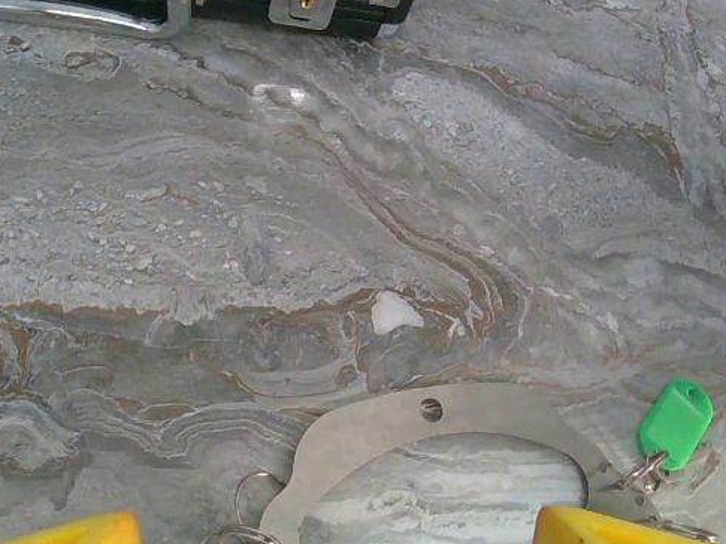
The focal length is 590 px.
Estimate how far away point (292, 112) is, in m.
0.26
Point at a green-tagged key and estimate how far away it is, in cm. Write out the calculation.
Pixel: (674, 419)
Opposite edges: (651, 409), (701, 439)
Size in pixels = √((701 - 651)² + (439 - 409)²) = 58 px
Physical size ≈ 2.4 cm
Depth = focal length · physical size / size in pixels = 590 · 2.4 / 58 = 24.4 cm
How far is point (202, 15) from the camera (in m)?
0.26
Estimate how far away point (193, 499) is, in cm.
18.8
